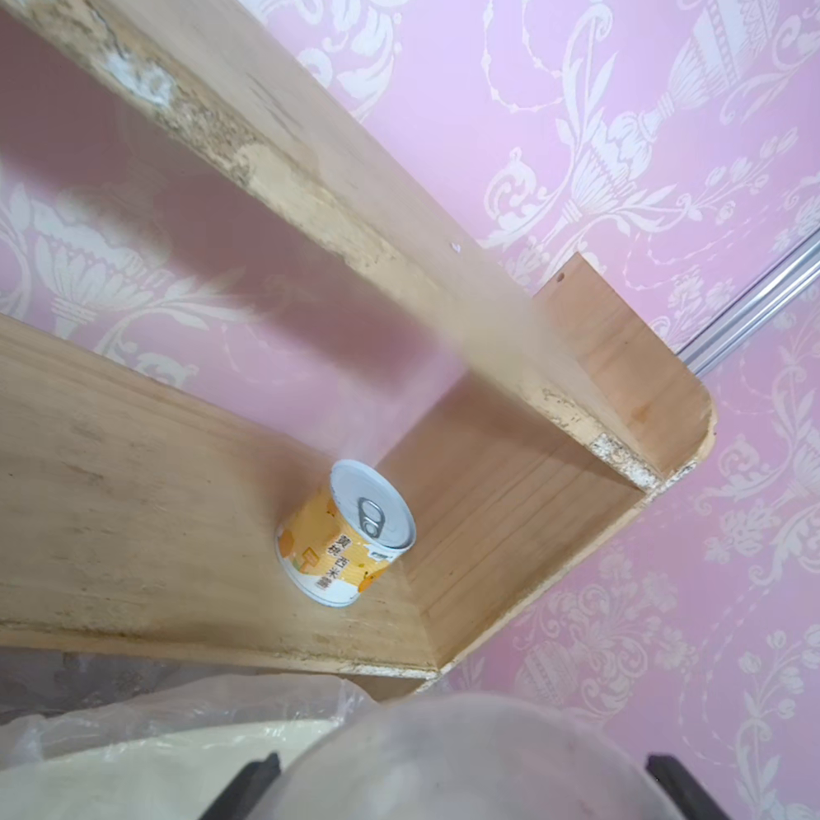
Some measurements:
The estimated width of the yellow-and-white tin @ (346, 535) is 9.0 cm.
